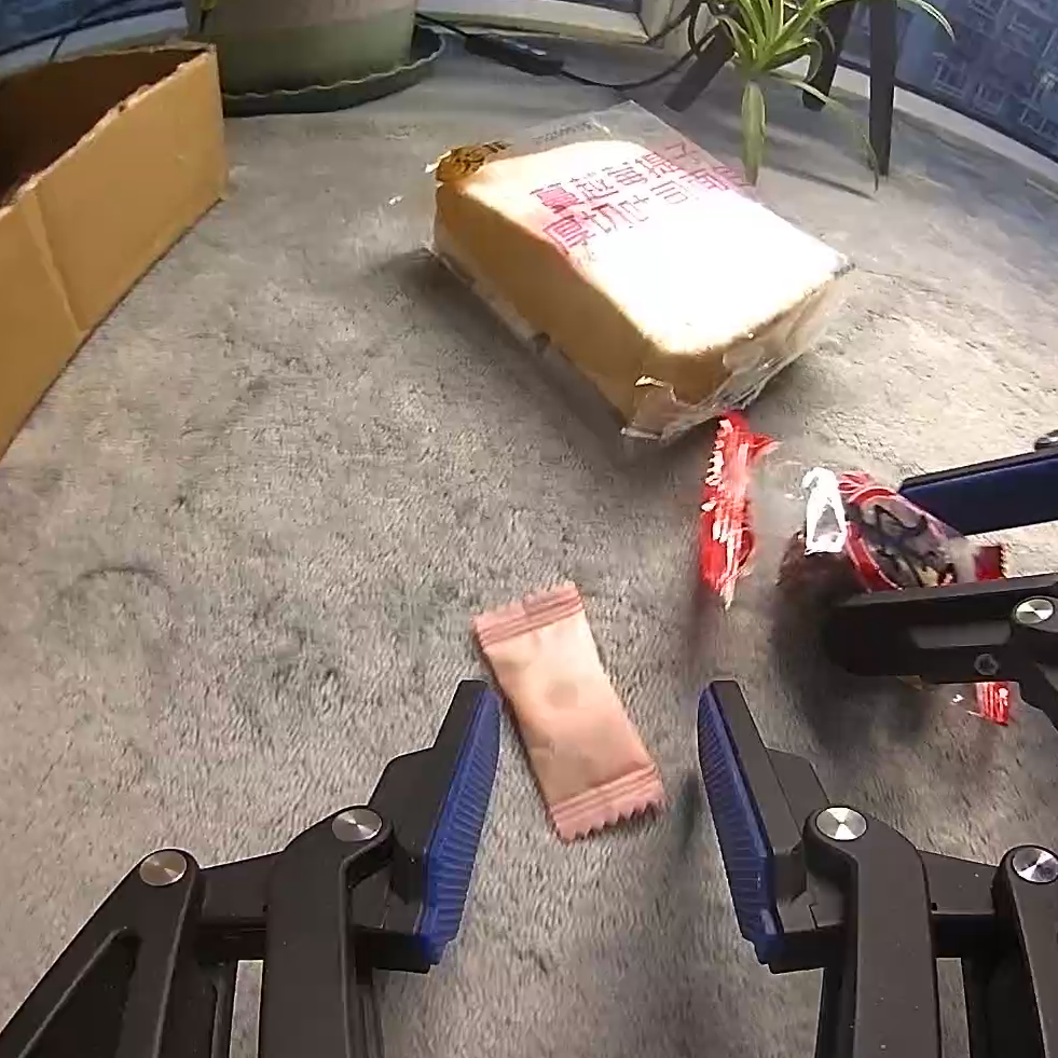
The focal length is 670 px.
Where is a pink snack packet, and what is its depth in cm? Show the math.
Position in the image: (573, 713)
Opposite edges: (517, 732), (615, 691)
Size in pixels = √((615 − 517)² + (732 − 691)²) = 106 px
Actual size ≈ 2.1 cm
Distance from the camera = focal length × actual size ÷ size in pixels = 670 × 2.1 ÷ 106 = 13.3 cm
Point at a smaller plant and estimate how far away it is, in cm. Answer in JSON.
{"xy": [761, 28], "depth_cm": 23.9}
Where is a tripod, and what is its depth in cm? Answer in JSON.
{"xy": [876, 31], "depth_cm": 26.6}
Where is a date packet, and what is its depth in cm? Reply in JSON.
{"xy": [882, 546], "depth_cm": 13.7}
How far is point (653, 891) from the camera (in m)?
0.11
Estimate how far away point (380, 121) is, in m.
0.26
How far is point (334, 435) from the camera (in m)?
0.16
